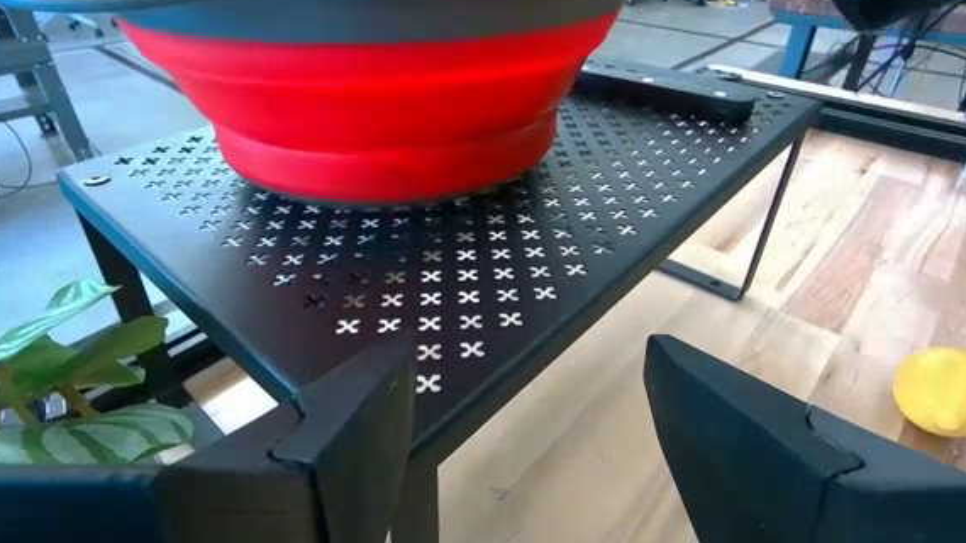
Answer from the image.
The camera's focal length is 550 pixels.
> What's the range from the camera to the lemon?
27.6cm.
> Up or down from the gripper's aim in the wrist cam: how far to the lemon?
Down: 9.4cm.
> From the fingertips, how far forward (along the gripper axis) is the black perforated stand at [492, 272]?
7.3cm.
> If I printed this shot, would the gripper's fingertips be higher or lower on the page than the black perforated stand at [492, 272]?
Lower.
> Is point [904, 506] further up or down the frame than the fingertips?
Down.
